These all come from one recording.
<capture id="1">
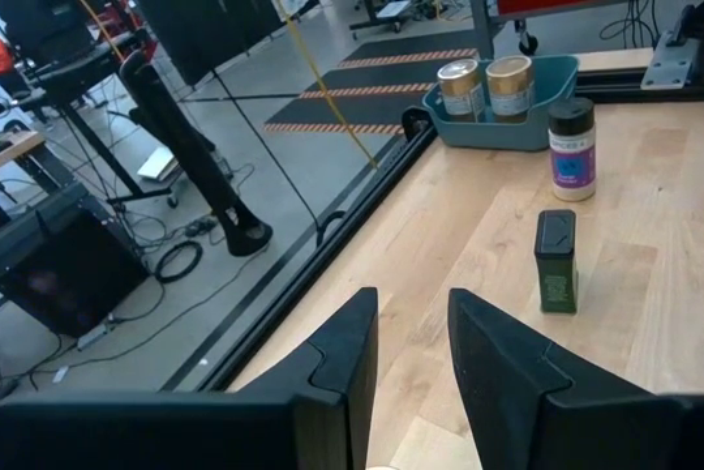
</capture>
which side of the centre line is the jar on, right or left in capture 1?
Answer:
right
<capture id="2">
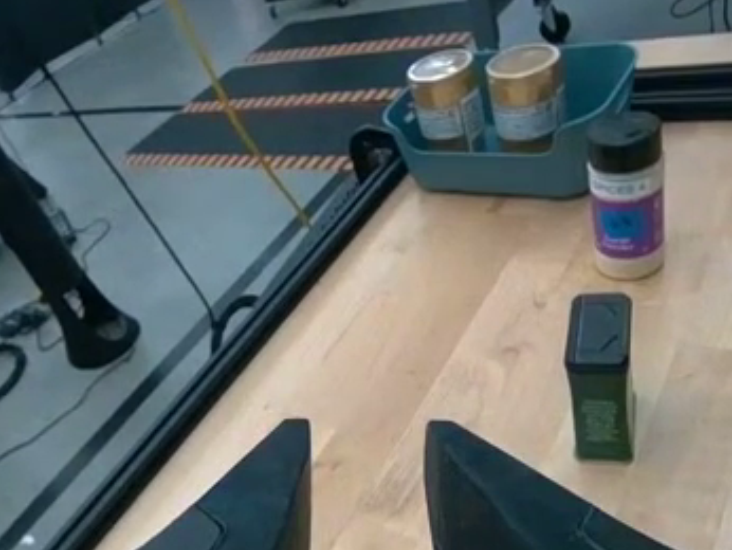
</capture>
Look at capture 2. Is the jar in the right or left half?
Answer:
right
